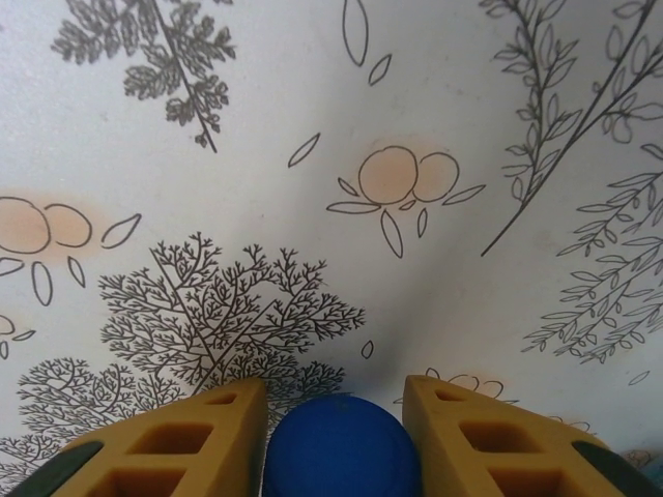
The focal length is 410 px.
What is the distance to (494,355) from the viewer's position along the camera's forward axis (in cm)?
9.4

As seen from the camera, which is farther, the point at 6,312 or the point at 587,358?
the point at 587,358

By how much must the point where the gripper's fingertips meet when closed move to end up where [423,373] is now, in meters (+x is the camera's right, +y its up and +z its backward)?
(0.021, 0.005, -0.002)

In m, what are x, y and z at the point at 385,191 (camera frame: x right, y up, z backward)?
(0.009, 0.009, -0.067)

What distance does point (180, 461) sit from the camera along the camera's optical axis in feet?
0.194

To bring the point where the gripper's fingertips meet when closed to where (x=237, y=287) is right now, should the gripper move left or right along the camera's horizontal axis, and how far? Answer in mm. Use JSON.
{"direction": "left", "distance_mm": 18}

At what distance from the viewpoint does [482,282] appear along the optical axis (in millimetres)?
80

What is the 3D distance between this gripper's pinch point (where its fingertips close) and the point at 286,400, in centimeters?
1.2

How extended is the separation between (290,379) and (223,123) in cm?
5.9

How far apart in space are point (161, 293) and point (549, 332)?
0.271ft

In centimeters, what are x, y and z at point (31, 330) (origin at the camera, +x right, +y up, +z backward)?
(-5.8, -1.6, -7.8)

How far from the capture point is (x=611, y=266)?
81 millimetres

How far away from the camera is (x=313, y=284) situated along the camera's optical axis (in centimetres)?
7.7

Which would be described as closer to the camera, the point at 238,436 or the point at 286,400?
the point at 238,436

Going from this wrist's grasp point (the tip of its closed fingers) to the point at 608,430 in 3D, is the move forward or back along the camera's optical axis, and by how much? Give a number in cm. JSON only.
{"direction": "forward", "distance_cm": 2.5}

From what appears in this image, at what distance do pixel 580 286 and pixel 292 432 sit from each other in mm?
65

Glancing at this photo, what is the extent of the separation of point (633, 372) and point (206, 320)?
105mm

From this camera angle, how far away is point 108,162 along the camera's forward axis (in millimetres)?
60

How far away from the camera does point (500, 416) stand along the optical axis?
71mm

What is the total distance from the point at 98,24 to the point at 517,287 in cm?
8.1

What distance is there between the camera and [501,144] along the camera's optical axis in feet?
0.208

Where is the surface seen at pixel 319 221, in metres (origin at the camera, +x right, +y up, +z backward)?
(-0.002, 0.004, -0.069)

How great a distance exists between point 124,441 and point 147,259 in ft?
0.096

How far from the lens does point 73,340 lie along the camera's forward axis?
3.14 inches

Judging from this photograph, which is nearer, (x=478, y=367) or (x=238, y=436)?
(x=238, y=436)
